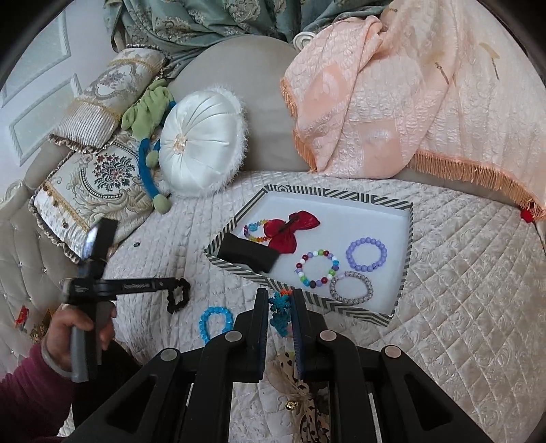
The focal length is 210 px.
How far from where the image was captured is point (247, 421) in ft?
0.617

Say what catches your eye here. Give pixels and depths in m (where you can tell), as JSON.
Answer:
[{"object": "white round cushion", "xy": [201, 147], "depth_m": 0.543}, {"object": "black pouch", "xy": [247, 254], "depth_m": 0.346}, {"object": "striped tray", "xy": [307, 296]}, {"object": "blue bead bracelet", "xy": [213, 322]}, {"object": "peach fringed blanket", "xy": [392, 102], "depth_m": 0.328}, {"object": "leopard-print bow", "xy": [304, 399], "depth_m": 0.175}]

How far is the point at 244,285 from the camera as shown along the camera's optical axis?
0.342 meters

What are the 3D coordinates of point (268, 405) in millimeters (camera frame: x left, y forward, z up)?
(7, 195, -194)

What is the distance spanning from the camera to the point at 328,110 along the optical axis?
16.30 inches

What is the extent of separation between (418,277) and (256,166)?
0.605 m

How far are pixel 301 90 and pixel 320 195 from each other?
303 mm

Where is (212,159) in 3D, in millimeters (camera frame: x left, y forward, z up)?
(177, 549, 235)

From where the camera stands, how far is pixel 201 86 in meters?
0.585

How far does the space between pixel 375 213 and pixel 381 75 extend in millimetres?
335

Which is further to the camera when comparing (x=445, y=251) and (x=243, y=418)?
(x=445, y=251)

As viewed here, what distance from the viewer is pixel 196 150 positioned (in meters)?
0.553

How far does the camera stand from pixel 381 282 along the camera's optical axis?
10.67 inches

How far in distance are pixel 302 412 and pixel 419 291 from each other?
0.222 metres

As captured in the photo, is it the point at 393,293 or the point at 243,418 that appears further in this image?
the point at 393,293

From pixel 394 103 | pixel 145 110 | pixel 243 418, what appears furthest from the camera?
pixel 145 110

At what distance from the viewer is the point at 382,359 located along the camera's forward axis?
2.42 inches

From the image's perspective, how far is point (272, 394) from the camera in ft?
0.672
